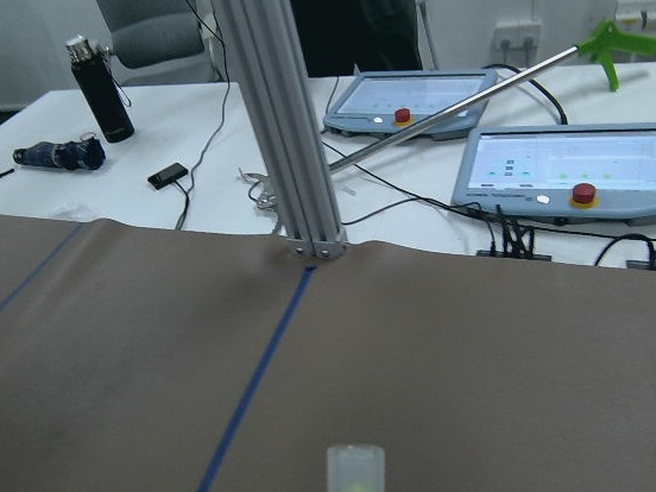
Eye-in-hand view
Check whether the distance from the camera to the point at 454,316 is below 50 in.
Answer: yes
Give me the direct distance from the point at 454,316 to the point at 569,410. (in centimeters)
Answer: roughly 14.7 cm
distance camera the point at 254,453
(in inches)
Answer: About 18.9 in from the camera.
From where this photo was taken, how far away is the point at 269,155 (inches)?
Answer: Somewhere near 23.2 in.
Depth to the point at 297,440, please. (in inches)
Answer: 19.1 in or so.
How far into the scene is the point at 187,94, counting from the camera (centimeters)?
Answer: 150.4 cm from the camera.
